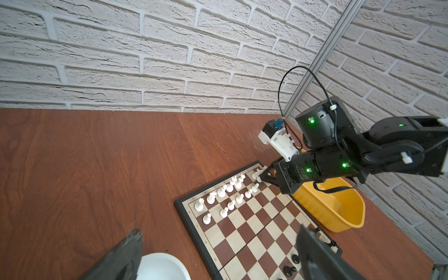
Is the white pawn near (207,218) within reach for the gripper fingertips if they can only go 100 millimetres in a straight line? No.
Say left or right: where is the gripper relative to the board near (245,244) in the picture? Left.
